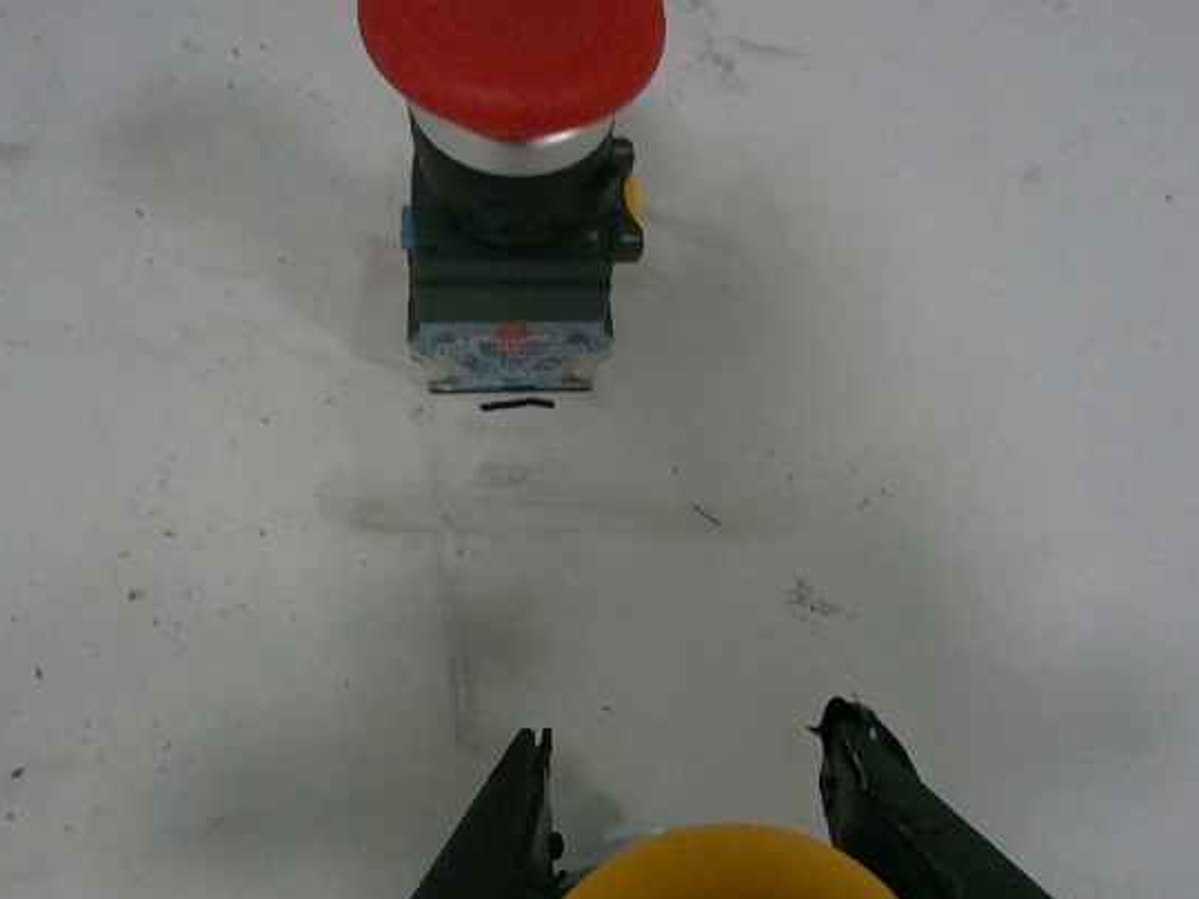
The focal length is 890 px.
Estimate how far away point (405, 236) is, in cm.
14.4
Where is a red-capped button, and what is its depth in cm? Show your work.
Pixel: (502, 67)
Opposite edges: (380, 71), (653, 71)
Size in pixels = 653 - 380 = 273 px
Actual size ~ 3.4 cm
Depth = focal length * actual size / size in pixels = 890 * 3.4 / 273 = 11.1 cm
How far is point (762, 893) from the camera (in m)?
0.070
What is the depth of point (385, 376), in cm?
17.6
